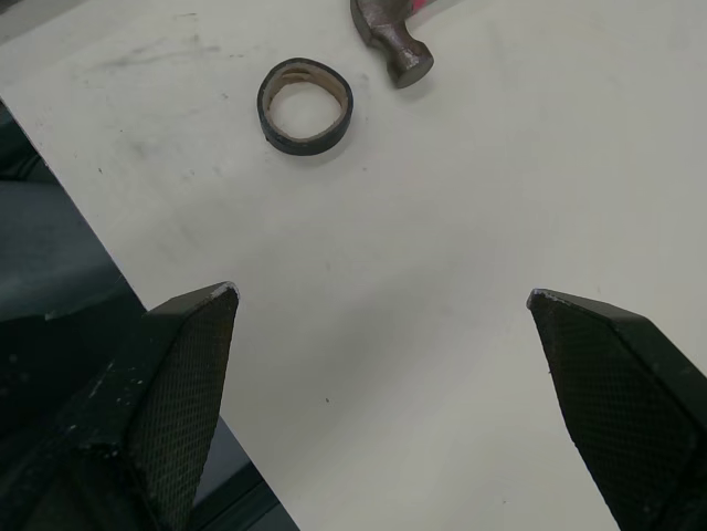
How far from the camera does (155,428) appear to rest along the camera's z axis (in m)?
0.061

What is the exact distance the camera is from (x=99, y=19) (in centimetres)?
20.3

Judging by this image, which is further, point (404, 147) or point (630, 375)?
point (404, 147)

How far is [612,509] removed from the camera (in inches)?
2.87

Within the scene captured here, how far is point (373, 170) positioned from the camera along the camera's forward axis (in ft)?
0.687

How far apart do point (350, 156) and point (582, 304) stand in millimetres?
145

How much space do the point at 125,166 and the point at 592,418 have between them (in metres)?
0.206

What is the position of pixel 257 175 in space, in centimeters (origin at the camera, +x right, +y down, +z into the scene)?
(-4.4, -4.4, 20.4)

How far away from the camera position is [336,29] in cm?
21.3

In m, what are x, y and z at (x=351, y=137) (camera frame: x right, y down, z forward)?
(0.000, -0.064, 0.209)

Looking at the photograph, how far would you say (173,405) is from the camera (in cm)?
6.7

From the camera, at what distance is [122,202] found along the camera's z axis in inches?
7.80

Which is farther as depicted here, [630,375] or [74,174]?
[74,174]

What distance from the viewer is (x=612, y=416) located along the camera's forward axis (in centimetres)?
7.3

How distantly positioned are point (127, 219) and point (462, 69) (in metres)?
0.179

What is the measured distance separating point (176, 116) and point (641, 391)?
20.8 cm
